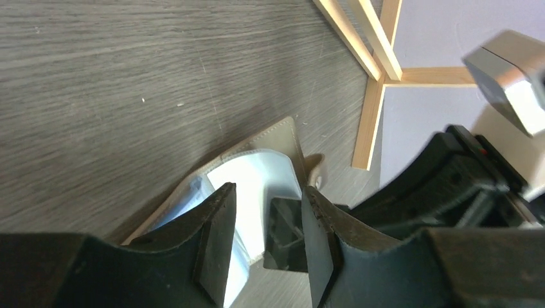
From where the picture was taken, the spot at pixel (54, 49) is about 10.4 cm away.
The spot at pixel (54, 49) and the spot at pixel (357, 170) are 38.7 cm apart.
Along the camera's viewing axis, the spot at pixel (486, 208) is 14.0 cm out.
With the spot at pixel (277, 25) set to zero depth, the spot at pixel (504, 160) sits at -6.7 cm.
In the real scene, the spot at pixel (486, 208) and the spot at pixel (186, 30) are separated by 18.2 cm, point to point.
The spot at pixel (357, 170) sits 42.1 cm from the camera.
